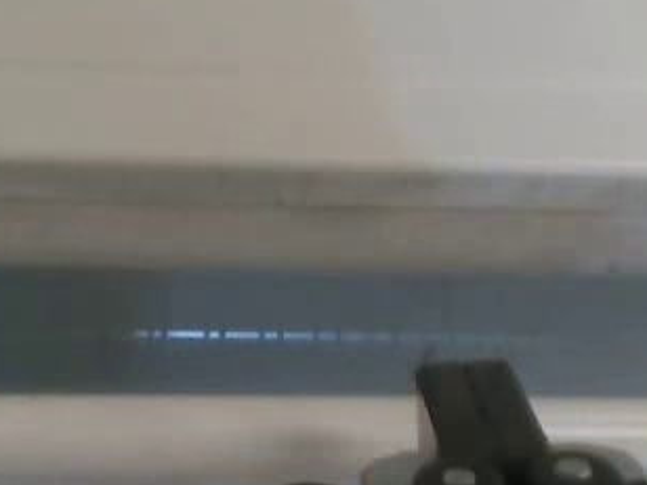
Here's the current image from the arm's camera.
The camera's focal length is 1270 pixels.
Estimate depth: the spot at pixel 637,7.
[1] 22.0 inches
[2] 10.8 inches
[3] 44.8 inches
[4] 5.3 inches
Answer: [2]
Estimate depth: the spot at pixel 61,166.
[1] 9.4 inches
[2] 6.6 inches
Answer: [1]
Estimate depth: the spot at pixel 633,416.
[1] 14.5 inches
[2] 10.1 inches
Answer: [2]
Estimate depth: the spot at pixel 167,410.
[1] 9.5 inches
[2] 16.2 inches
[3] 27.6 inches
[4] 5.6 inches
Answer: [1]
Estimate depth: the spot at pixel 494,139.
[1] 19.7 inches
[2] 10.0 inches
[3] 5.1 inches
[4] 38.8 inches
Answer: [2]
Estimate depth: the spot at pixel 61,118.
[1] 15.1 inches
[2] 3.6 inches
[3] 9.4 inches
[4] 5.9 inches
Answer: [3]
